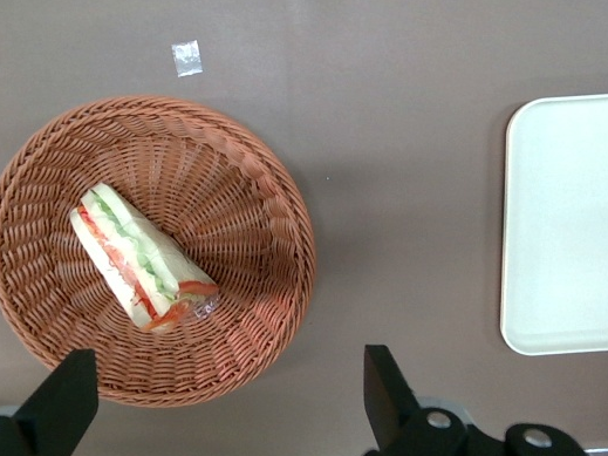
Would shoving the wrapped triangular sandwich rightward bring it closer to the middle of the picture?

yes

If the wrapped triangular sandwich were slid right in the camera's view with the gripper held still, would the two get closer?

yes

